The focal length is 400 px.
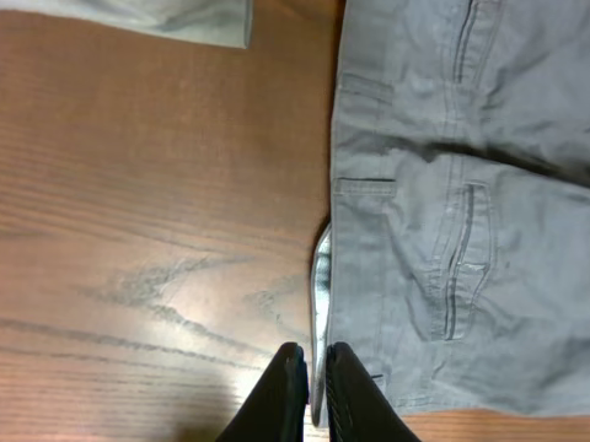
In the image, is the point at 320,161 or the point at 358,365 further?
the point at 320,161

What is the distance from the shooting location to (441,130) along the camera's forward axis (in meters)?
0.315

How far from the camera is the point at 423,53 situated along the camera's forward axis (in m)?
0.306

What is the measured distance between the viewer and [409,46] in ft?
0.999

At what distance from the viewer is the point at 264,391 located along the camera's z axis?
6.9cm

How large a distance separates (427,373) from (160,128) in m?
0.290

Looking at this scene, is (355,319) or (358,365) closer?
(358,365)

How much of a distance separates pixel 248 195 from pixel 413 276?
149 mm

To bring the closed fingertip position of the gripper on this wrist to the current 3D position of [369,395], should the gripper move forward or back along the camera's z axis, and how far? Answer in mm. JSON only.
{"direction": "back", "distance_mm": 29}

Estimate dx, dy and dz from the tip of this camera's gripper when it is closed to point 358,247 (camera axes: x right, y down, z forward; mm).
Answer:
(46, -13, 221)

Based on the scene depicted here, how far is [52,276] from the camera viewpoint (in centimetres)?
29.0

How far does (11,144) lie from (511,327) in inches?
16.31

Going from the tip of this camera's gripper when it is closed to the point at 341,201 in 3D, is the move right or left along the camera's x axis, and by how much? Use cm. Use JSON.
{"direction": "right", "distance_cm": 3.2}

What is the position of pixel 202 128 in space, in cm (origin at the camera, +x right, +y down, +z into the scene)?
(-6.7, -6.7, 29.2)

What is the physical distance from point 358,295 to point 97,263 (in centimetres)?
19.6

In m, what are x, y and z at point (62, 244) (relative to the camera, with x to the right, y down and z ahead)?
(-0.164, 0.017, 0.289)

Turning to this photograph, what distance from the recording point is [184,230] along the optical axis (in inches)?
11.74

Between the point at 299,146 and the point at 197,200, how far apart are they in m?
0.086

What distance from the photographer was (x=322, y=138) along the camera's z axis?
11.96 inches

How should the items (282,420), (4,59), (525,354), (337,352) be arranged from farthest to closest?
(525,354) → (4,59) → (337,352) → (282,420)

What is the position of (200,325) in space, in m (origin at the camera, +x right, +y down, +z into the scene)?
(-0.071, 0.080, 0.307)

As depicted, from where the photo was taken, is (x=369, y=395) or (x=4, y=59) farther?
(x=4, y=59)

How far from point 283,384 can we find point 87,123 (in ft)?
0.892

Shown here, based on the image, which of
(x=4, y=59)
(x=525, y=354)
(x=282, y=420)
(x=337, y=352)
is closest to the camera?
(x=282, y=420)

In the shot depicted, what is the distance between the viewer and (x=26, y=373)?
0.295 metres

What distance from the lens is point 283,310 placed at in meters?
0.314

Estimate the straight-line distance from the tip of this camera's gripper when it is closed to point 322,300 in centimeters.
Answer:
22.4
